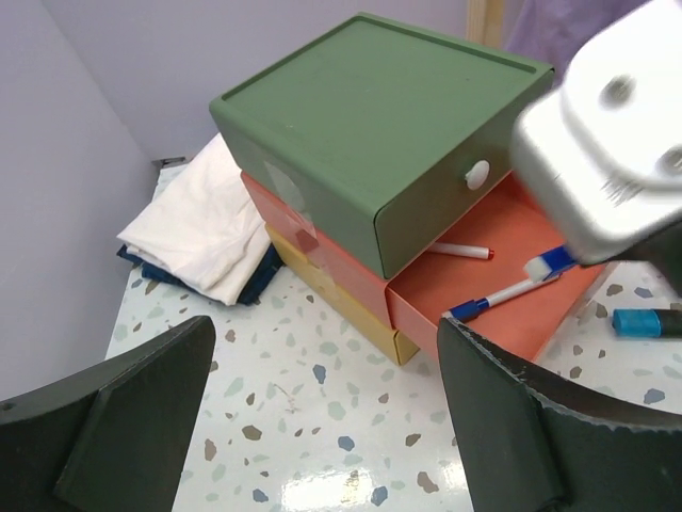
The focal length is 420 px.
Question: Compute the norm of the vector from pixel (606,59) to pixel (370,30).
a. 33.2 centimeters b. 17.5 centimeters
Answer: a

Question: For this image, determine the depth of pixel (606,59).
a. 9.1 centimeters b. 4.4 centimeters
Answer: a

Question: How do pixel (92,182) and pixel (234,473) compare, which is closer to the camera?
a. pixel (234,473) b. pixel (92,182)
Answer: a

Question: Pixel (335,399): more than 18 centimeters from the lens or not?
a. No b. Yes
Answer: b

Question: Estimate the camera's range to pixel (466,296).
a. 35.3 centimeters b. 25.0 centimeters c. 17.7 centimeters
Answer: a

